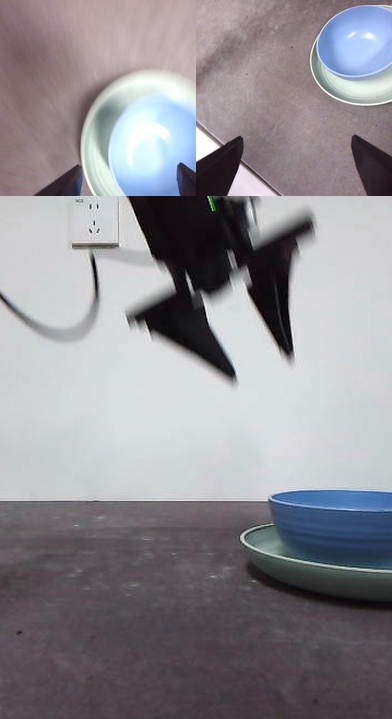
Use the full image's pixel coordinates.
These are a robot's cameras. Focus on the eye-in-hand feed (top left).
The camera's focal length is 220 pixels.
1. Looking at this frame, how far are the fingertips from the bowl at (161, 151)?
About 0.195 metres.
